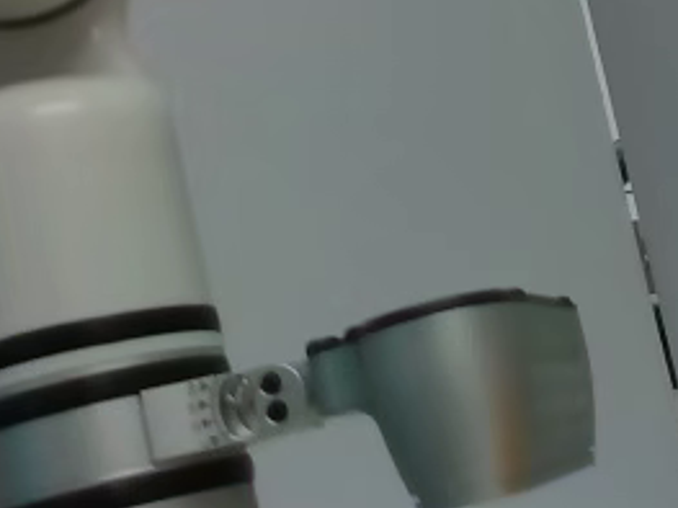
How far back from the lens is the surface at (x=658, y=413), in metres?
approx. 0.913 metres

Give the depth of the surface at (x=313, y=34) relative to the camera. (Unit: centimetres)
approx. 86.6 centimetres

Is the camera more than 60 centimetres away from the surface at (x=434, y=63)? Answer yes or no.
yes

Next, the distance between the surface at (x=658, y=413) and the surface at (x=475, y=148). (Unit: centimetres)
approx. 19.3 centimetres

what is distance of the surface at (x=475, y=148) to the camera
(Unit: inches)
approx. 35.0 inches

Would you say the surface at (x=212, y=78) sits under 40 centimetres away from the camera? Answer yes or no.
no

